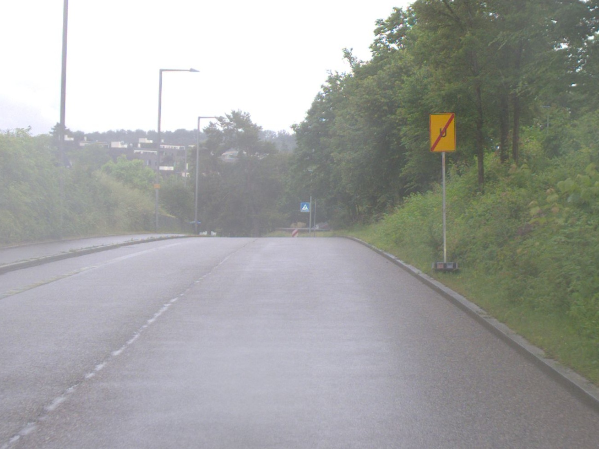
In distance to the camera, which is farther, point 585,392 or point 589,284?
point 589,284

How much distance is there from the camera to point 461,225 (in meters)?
29.3

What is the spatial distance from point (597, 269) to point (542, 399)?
203 inches

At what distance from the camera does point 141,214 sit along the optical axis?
66.3 m

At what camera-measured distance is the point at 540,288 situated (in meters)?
16.8

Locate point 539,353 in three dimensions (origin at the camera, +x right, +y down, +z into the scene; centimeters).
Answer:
(212, 113, 1391)

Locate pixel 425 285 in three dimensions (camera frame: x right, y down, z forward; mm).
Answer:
(1884, 909, 23521)

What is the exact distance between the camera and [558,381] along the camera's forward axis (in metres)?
12.1

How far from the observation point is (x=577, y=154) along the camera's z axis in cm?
3163

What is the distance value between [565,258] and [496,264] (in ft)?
17.5

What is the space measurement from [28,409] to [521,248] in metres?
11.8

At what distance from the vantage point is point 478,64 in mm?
34407

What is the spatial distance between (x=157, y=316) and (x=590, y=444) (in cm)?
922

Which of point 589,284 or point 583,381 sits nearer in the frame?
point 583,381

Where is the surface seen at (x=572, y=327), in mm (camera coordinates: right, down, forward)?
(2521, 948, 14529)

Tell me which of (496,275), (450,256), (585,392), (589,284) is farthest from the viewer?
(450,256)

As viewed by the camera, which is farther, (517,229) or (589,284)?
(517,229)

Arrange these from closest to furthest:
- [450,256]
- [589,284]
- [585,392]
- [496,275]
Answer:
[585,392]
[589,284]
[496,275]
[450,256]

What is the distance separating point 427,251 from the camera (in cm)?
3241

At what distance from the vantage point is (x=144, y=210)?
68115 mm

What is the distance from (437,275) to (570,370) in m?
13.8

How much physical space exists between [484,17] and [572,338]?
71.5 ft

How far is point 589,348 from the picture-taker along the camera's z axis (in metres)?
12.8
